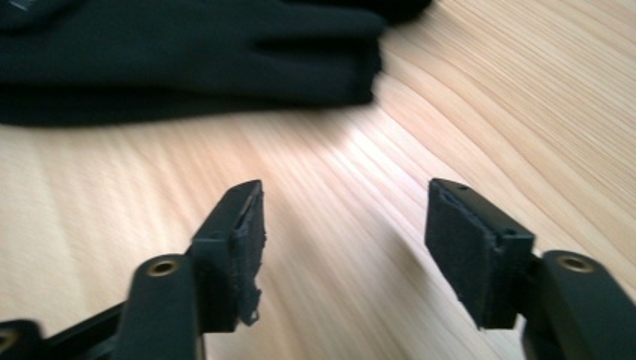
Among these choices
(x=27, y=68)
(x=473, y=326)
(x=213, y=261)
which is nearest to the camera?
(x=213, y=261)

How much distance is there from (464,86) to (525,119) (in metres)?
0.030

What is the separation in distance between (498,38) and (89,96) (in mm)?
199

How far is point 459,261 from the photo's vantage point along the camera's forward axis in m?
0.080

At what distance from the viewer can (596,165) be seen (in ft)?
0.435

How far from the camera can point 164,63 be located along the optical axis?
0.134 metres

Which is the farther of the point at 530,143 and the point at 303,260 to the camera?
the point at 530,143

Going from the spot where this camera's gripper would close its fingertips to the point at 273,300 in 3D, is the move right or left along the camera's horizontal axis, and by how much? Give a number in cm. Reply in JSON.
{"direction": "left", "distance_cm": 2.3}

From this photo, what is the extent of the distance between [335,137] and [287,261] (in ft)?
0.183

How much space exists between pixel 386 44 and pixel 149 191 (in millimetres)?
130

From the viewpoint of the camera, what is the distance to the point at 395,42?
16.5cm

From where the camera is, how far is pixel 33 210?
0.123m

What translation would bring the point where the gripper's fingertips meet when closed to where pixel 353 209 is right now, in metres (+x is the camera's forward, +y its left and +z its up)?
(0.011, -0.005, -0.005)

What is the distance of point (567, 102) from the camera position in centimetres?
14.8

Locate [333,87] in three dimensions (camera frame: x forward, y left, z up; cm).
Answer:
(14.3, -0.7, 4.0)

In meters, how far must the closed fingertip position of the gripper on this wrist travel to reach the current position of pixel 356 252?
0.020

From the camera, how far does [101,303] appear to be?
0.107 meters

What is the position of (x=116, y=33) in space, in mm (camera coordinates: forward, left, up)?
(136, 85, 61)

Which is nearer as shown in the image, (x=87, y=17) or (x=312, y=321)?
(x=312, y=321)

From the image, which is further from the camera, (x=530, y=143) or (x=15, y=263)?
(x=530, y=143)

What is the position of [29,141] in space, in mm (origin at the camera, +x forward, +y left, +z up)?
(138, 123, 16)

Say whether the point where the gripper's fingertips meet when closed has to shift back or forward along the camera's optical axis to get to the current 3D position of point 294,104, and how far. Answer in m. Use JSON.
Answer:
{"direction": "forward", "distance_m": 0.034}

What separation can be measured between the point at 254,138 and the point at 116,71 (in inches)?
2.47

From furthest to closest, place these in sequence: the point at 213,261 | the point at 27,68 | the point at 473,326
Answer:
the point at 27,68 → the point at 473,326 → the point at 213,261

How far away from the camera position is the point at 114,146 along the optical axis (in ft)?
0.445

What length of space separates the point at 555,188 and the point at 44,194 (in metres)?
0.201

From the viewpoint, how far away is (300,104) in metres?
0.147
